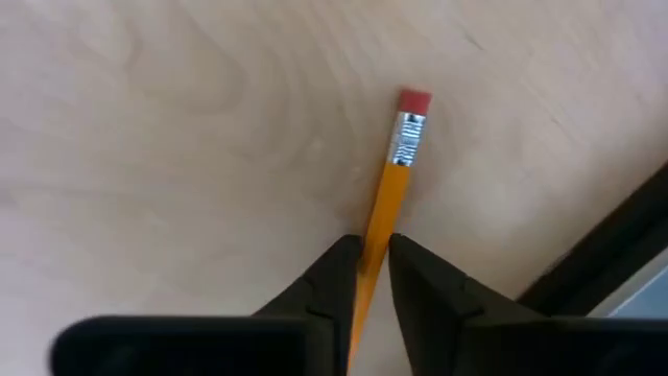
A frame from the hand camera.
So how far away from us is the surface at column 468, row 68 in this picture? Approx. 64 millimetres
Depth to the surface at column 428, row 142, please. Approx. 69 millimetres
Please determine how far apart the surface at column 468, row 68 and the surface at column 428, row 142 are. Approx. 16 millimetres
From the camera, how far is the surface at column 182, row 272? Approx. 75 millimetres
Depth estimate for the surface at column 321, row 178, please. Approx. 70 millimetres
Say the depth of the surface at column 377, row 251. Approx. 80 millimetres
